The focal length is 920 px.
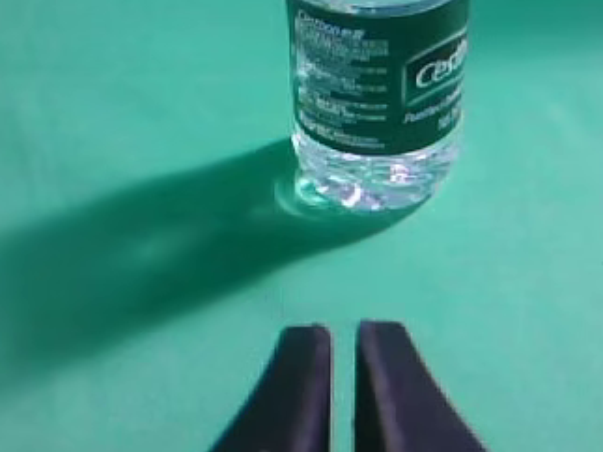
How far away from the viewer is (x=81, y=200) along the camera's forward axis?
13.37 inches

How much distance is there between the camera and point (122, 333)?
0.293m

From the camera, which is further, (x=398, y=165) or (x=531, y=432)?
(x=398, y=165)

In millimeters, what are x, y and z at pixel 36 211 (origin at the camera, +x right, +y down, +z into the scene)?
(-95, -5, 336)

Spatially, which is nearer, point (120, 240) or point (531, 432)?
point (531, 432)

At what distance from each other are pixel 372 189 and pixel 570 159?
0.082 meters

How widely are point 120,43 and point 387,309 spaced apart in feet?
0.646

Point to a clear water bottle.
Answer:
[378, 15]

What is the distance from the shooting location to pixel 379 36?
0.264m

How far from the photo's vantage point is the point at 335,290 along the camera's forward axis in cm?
30.1

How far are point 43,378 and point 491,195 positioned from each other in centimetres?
16.2

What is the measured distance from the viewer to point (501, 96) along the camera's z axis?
0.371 metres

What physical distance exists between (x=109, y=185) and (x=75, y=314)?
0.203 feet

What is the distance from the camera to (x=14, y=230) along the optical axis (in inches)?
13.00

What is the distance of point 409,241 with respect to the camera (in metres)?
0.314

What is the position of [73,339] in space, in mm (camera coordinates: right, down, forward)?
(-71, 35, 293)

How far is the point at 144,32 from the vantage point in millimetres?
421

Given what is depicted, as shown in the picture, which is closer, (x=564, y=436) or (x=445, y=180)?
(x=564, y=436)
